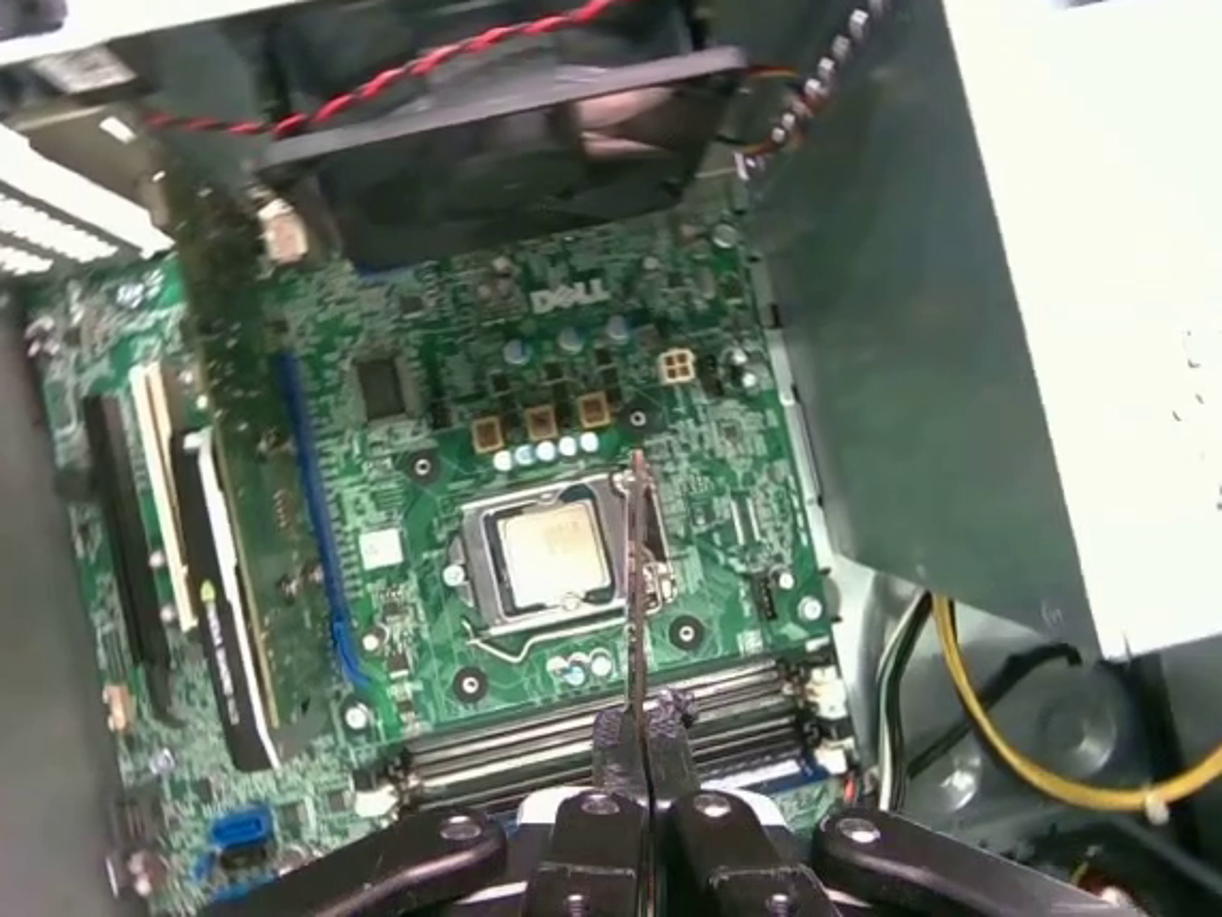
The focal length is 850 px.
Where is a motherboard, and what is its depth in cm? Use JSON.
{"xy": [345, 479], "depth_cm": 28.8}
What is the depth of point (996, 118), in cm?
15.5
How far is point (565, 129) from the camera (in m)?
0.180
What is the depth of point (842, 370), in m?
0.253
